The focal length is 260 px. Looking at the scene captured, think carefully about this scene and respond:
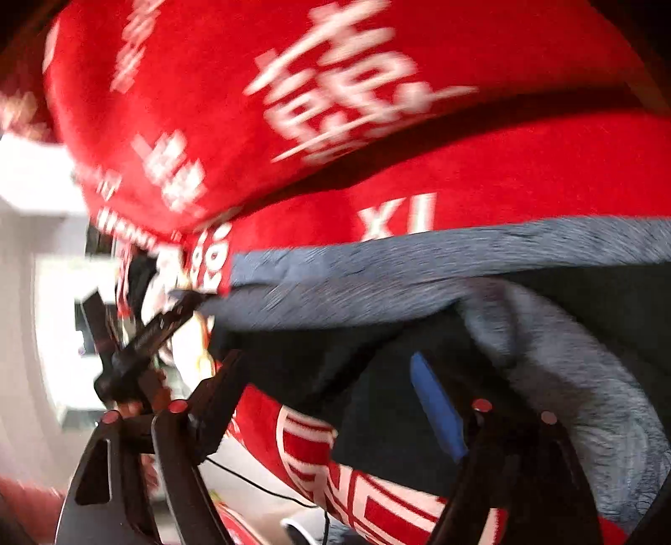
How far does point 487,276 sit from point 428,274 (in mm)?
48

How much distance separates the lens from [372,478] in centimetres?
18.9

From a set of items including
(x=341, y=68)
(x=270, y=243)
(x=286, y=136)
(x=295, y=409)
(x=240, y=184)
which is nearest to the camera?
(x=341, y=68)

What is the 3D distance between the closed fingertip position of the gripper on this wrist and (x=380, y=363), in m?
0.081

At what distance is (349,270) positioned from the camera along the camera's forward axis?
0.820 feet

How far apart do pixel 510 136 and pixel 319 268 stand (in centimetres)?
23.0

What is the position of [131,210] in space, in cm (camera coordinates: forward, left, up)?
(60.6, 61.6, 23.8)

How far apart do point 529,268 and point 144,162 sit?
580 millimetres

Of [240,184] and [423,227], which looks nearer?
[423,227]

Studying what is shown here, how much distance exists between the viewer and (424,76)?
0.122 metres

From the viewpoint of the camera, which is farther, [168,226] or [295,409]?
[168,226]

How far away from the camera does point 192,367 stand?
0.540 metres

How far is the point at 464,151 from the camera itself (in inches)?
6.90

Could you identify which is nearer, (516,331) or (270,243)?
(516,331)

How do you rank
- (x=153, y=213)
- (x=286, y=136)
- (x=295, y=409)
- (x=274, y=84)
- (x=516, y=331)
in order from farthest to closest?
(x=153, y=213) > (x=295, y=409) > (x=286, y=136) > (x=274, y=84) > (x=516, y=331)

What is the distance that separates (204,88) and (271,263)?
0.786 ft

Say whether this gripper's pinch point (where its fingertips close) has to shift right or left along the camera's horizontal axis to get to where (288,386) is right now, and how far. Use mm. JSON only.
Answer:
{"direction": "left", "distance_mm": 46}

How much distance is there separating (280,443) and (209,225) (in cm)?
57.7

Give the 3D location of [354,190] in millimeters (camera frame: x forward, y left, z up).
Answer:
(295, -30, 115)

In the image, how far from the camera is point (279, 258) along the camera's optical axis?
1.068 feet

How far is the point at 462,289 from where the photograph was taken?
0.146 m

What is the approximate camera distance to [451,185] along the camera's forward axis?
18.6 centimetres

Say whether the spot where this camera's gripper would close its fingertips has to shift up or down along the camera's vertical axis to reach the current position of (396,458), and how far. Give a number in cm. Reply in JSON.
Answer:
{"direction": "down", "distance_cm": 9.4}

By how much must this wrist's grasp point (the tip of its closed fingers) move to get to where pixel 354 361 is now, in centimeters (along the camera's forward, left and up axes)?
(8.8, -2.1, -2.9)

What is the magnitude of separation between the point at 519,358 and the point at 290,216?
31.9 cm

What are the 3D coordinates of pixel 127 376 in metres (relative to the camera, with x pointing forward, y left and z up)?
(0.175, 0.188, -0.084)

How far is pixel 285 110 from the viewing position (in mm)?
195
